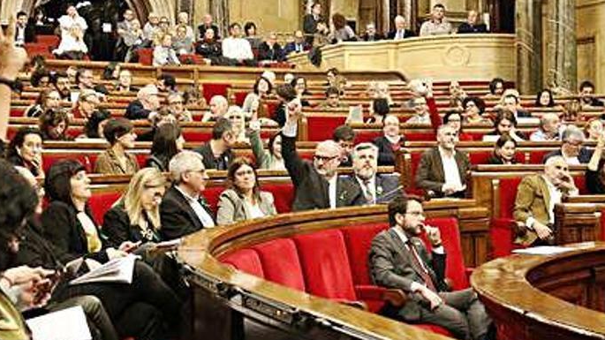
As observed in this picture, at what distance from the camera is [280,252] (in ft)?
13.5

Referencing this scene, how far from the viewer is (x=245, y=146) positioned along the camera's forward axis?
7310 millimetres

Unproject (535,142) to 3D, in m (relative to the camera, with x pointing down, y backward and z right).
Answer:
(-0.21, -8.01, 1.81)

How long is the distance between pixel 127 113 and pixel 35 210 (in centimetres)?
706

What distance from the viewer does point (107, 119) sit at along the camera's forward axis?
725 cm

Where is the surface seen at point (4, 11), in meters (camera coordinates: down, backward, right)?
(-2.93, -19.30, -5.51)

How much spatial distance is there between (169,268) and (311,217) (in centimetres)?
85

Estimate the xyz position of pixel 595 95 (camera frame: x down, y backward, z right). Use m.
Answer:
(-0.95, -13.18, 3.74)

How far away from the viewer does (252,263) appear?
3748mm

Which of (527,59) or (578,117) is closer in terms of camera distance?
(578,117)

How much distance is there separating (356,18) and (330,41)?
410 cm

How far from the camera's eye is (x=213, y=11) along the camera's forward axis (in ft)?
66.5

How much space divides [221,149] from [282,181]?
0.48 metres

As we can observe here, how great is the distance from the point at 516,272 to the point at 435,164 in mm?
3785

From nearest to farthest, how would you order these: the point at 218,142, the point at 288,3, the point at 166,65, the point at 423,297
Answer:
the point at 423,297, the point at 218,142, the point at 166,65, the point at 288,3

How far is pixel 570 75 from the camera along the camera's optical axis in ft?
44.5

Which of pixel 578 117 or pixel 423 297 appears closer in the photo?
pixel 423 297

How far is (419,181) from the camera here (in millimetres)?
7030

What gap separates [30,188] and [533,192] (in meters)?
4.93

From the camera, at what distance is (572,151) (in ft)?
24.2

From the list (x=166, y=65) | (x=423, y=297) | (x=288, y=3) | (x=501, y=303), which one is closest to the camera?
(x=501, y=303)

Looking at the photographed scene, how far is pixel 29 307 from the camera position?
2929 millimetres

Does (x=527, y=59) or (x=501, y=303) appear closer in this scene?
(x=501, y=303)
